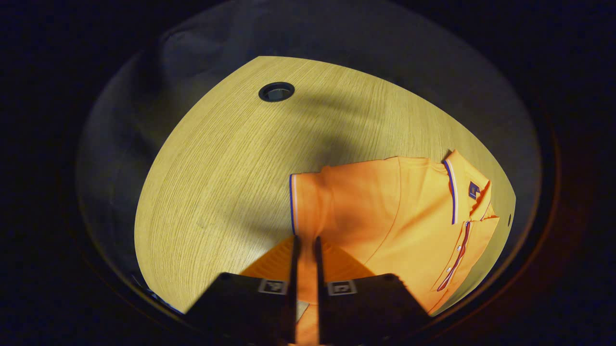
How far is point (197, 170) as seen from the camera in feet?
0.53

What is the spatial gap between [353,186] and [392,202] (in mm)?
53

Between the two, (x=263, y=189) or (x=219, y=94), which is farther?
(x=219, y=94)

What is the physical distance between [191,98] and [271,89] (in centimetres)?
37.2

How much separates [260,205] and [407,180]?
0.17 metres

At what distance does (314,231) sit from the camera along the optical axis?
0.14m

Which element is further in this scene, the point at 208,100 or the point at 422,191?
the point at 208,100

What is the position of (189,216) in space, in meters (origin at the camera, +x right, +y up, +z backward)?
(-0.149, -0.057, -0.142)

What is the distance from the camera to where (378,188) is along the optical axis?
0.16m

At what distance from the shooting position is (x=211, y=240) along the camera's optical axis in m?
0.14

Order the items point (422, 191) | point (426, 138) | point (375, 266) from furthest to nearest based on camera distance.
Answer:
point (426, 138) > point (422, 191) > point (375, 266)

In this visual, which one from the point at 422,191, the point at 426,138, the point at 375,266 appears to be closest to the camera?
the point at 375,266

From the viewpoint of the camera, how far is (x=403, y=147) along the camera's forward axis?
6.93 inches

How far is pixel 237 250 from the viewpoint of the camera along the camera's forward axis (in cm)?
13.5

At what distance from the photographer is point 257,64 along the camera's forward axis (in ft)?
0.78

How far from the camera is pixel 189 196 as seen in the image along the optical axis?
0.491ft

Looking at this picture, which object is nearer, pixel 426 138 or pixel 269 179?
pixel 269 179

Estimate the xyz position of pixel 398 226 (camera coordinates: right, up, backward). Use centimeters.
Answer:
(10.1, -6.4, -14.4)

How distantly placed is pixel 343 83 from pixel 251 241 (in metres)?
0.29

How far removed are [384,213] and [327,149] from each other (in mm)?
104

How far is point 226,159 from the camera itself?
0.17 meters

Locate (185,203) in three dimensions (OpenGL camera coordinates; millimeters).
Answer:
(-159, -40, -147)

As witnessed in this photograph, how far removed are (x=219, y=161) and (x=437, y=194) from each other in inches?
11.25
